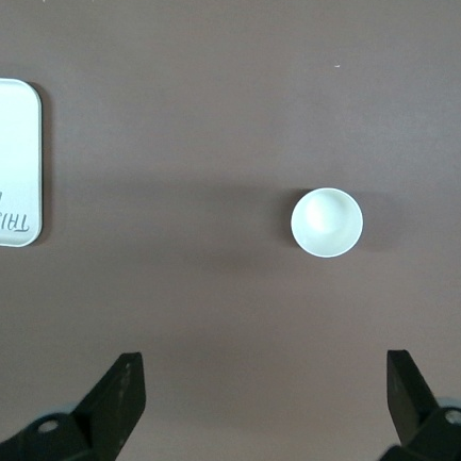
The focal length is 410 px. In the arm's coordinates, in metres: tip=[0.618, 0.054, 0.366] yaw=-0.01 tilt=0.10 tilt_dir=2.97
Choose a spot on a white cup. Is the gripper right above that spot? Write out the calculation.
White cup: pixel (326, 216)
Going straight down, the gripper lands at: (306, 228)
Error right in the image ≈ 0.024 m
Error up in the image ≈ 0.011 m
Image right, in the arm's axes = (cos(yaw), sin(yaw)) = (cos(-0.01), sin(-0.01)) = (1.000, -0.010)
Image up, in the arm's axes = (-sin(yaw), cos(yaw)) = (0.010, 1.000)
Move = error right × image right + error up × image up = 0.024 × (1.000, -0.010) + 0.011 × (0.010, 1.000) = (0.024, 0.011) m
Goal = tip + move = (0.618, 0.054) + (0.024, 0.011) = (0.642, 0.065) m
Length of the move = √(0.024² + 0.011²) = 0.026 m
Lined up (within 0.02 m)? 0.026 ≥ 0.02, so no
